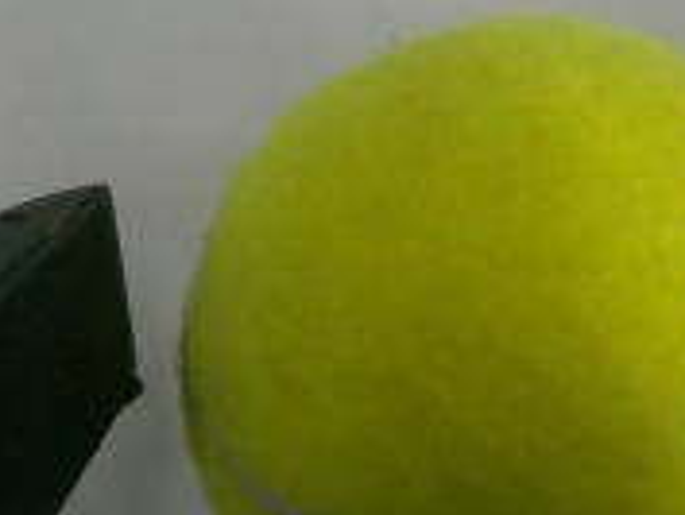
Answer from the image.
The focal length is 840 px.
(1) Find the distance between the point at (32, 222) and the camera. Answer in inches. Roughly is fine. Return JSON.
Solution: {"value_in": 3}
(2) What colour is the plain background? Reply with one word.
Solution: Grey
(3) Estimate, in the real 3D scene, the distance from the point at (547, 133) to the point at (79, 338). Answer in inches. Roughly is fine. Return JSON.
Solution: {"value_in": 2}
(4) Find the depth of the point at (210, 385). Answer in inches. Roughly is fine. Return JSON.
Solution: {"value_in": 3}
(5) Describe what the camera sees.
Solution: A fuzzy yellow-green tennis ball fills much of the view, running past the right and bottom edges. A dark, angular piece that looks like a gripper finger comes in from the left. Behind them is a plain grey surface.
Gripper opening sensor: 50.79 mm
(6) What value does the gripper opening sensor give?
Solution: The gripper opening sensor reads 50.79 mm.
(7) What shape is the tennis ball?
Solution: The tennis ball is round, like a sphere.
